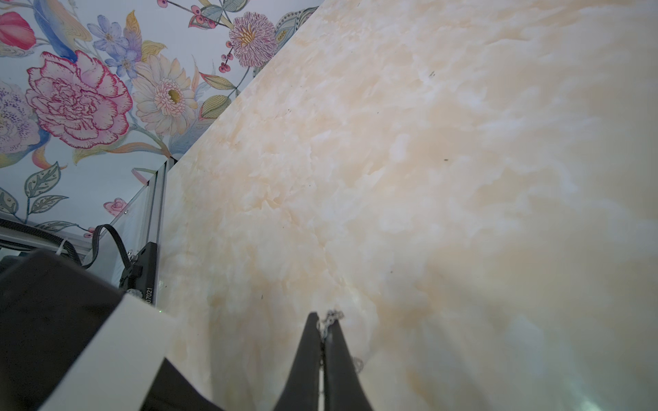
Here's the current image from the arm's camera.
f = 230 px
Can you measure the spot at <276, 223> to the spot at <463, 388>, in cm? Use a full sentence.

From the spot at <276, 223> to the spot at <463, 388> it is 16.9 cm.

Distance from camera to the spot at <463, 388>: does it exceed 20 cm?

no

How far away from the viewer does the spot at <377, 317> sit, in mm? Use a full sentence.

The distance between the lens and the spot at <377, 317> is 137 mm.

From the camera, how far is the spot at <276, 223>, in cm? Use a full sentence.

Along the camera's viewing axis, the spot at <276, 223> is 22.1 cm out.

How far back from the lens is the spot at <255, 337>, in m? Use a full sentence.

The spot at <255, 337> has a depth from the camera of 0.178 m.

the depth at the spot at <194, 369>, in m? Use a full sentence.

From the viewpoint of this photo, the spot at <194, 369> is 0.197 m away.

